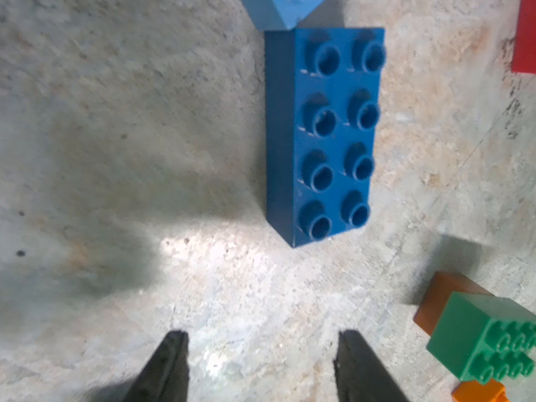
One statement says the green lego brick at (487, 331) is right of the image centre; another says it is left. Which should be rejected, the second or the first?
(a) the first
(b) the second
b
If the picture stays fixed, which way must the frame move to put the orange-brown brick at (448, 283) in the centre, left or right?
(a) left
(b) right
b
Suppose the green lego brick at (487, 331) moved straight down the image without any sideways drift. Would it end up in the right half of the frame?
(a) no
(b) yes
b
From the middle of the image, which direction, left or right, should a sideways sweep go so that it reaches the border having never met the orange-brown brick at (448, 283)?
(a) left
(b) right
a
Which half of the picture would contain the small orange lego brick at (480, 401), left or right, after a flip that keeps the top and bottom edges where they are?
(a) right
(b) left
b
